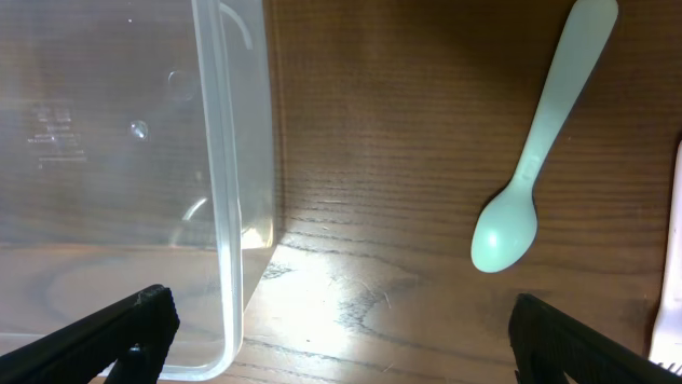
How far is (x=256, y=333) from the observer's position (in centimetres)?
24.6

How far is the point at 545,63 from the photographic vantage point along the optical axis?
18.7 centimetres

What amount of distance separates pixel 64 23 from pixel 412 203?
236 mm

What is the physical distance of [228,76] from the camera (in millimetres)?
203

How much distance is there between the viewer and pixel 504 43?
0.187m

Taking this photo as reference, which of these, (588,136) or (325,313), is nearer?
(588,136)

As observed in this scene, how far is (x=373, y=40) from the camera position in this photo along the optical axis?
19.3 cm

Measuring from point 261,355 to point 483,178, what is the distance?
0.194m

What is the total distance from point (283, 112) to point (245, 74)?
0.101 feet

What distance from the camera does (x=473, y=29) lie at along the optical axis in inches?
7.36

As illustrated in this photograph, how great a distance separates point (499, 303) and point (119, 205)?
0.840ft

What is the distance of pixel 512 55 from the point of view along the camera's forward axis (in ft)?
0.617

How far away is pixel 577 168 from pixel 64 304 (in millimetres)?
358

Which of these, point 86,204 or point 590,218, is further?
point 86,204

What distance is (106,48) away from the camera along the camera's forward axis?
207mm

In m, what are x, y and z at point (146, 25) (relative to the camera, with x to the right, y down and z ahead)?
(-0.114, -0.097, 0.201)

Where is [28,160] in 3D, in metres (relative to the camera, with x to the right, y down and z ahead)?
(-0.209, -0.021, 0.230)

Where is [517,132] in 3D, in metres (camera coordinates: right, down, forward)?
(0.099, -0.034, 0.197)

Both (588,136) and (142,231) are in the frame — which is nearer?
(588,136)

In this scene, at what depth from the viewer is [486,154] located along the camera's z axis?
0.662 ft

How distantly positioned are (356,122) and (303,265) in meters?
0.099
